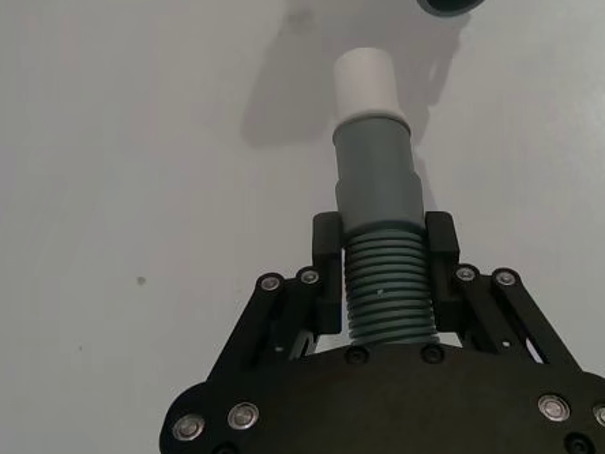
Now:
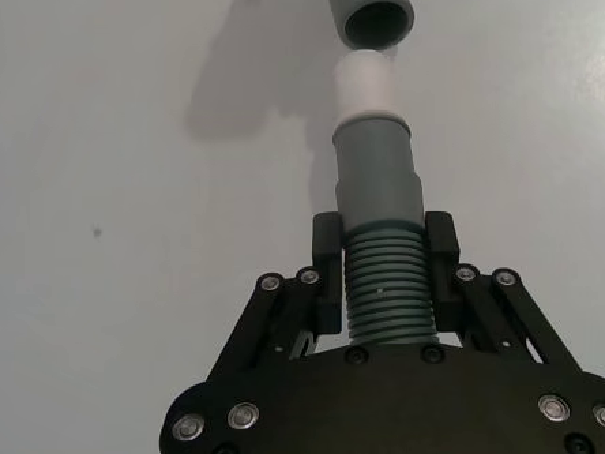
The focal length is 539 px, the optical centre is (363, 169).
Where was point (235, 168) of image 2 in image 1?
[287, 203]
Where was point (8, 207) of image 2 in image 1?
[47, 253]
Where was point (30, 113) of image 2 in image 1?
[71, 154]
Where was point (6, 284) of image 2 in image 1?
[43, 336]
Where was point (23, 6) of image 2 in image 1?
[67, 46]
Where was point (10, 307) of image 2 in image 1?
[47, 362]
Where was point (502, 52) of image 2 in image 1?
[578, 65]
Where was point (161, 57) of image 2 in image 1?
[206, 90]
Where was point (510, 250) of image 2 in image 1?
out of view
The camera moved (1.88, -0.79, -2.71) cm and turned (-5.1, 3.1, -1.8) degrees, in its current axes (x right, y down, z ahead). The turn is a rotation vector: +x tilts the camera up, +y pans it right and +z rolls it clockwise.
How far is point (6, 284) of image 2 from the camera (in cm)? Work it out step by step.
In image 1: (43, 336)
Lens distortion: small
Corrected for the turn = (43, 336) rotated by (5.1, -3.1, 1.8) degrees = (6, 279)
Shift in y = 279 − 284 = -5 px, too small to triangulate
Depth by eye ≈ 31.5 cm
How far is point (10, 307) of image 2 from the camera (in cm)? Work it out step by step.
In image 1: (47, 362)
Lens distortion: small
Corrected for the turn = (47, 362) rotated by (5.1, -3.1, 1.8) degrees = (10, 305)
Shift in y = 305 − 307 = -2 px, too small to triangulate
Depth by eye ≈ 30.9 cm
